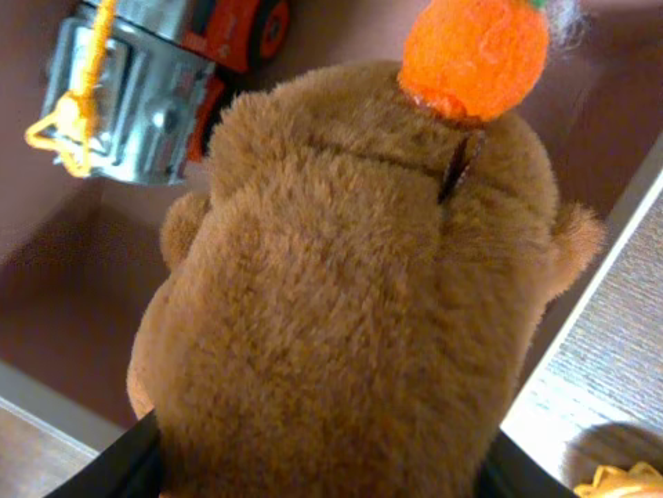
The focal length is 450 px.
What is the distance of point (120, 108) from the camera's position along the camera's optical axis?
0.145 metres

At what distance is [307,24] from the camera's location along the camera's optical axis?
0.193 meters

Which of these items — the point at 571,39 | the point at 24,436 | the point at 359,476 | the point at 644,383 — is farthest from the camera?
the point at 24,436

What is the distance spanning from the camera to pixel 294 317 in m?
0.066

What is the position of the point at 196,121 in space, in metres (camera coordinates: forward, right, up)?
(0.165, -0.051, 0.048)

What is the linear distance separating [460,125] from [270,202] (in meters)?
0.033

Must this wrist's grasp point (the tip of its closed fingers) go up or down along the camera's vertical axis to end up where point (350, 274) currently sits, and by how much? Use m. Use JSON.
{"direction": "up", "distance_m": 0.031}

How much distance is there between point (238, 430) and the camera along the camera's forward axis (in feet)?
0.211

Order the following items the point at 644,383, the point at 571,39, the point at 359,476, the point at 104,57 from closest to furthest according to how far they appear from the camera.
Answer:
the point at 359,476 < the point at 104,57 < the point at 571,39 < the point at 644,383

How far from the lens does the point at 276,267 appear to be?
6.8cm

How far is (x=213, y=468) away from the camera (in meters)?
0.065

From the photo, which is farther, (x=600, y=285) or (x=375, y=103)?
(x=600, y=285)

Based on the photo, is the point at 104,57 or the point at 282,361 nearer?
the point at 282,361

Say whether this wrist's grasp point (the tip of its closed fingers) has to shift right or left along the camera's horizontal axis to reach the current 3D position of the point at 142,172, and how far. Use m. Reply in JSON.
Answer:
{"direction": "left", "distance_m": 0.060}

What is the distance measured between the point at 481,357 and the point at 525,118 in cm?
14.9

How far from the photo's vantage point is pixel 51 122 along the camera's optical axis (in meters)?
0.141

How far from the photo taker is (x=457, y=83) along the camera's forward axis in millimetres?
71

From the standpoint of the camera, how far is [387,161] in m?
0.072

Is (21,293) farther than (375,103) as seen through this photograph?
Yes

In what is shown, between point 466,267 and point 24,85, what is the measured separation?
6.81 inches

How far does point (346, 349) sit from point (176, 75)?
0.125m

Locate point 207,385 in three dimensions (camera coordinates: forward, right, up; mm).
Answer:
(66, -19, -20)

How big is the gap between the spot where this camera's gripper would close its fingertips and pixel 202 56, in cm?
12.5

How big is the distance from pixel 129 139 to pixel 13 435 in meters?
0.247

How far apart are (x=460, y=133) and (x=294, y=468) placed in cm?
5.6

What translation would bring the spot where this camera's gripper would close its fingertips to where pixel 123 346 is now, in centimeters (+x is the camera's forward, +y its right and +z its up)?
(10.4, -8.8, -1.0)

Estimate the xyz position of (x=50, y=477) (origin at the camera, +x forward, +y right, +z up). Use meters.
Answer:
(0.280, -0.185, -0.151)
